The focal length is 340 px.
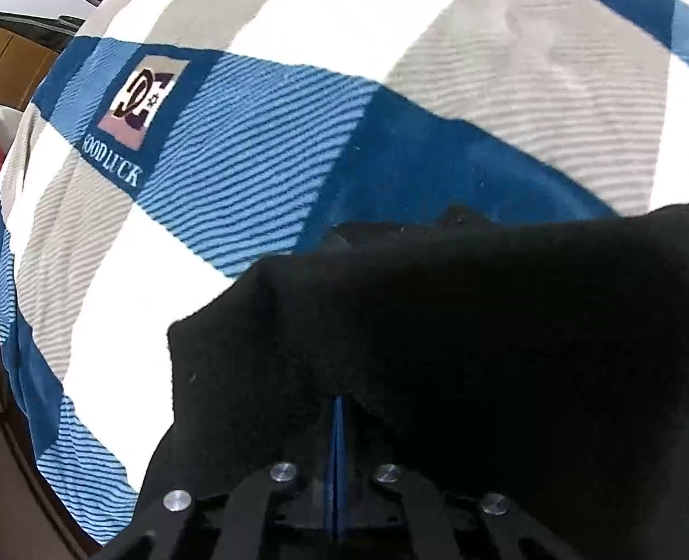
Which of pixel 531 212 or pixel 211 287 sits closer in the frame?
pixel 531 212

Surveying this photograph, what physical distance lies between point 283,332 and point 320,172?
0.092 metres

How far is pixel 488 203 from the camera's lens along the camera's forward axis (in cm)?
14.6

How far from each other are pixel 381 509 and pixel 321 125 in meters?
0.178

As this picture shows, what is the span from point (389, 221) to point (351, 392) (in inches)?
3.27

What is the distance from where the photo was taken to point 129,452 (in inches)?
6.98

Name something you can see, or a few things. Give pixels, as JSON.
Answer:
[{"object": "sweatshirt", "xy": [451, 339]}]

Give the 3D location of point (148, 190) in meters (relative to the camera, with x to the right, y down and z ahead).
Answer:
(-0.138, -0.068, 0.209)

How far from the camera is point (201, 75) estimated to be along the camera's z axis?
0.693ft

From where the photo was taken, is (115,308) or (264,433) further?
(115,308)

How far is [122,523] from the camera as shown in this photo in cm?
17.3

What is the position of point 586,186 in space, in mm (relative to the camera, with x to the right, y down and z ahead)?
(117, -50, 133)

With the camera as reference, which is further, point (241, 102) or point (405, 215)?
point (241, 102)

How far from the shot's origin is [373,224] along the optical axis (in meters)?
0.157

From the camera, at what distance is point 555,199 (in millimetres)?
137

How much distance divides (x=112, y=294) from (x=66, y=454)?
16.8 cm

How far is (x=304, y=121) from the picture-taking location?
0.179 metres

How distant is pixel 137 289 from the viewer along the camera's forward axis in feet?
0.633
